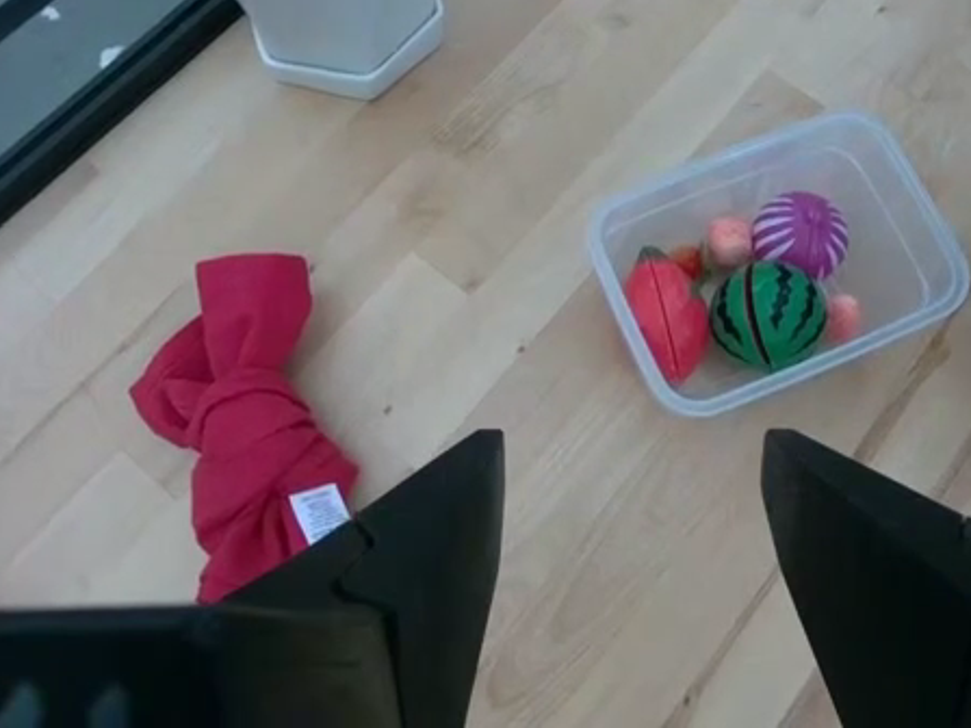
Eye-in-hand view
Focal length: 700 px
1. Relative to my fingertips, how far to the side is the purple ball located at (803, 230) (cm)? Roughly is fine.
12 centimeters right, roughly.
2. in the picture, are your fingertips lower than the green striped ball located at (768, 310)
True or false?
True.
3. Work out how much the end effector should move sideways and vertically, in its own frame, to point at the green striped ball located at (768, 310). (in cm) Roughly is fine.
Aligning the claw with the green striped ball located at (768, 310) in the gripper's own frame takes 9 centimeters right and 5 centimeters down.
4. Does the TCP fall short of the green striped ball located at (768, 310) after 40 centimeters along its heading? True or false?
false
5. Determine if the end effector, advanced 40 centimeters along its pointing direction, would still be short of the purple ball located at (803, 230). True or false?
false
